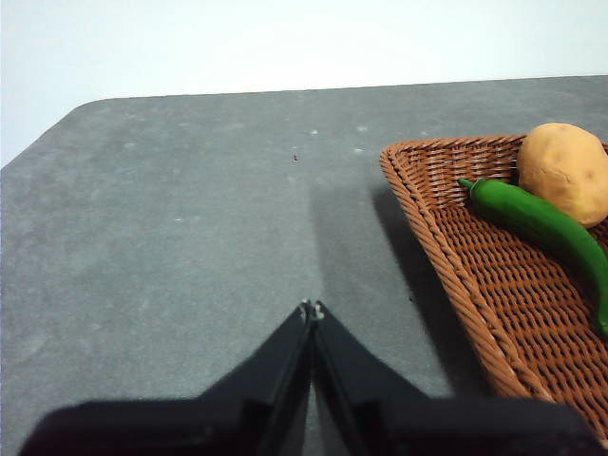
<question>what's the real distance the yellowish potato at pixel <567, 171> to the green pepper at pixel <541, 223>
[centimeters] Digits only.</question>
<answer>4.4</answer>
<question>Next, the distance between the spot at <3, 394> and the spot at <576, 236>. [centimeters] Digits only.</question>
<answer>37.1</answer>
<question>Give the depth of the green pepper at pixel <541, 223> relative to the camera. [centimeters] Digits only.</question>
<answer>31.4</answer>
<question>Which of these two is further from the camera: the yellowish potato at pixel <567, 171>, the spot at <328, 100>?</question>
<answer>spot at <328, 100></answer>
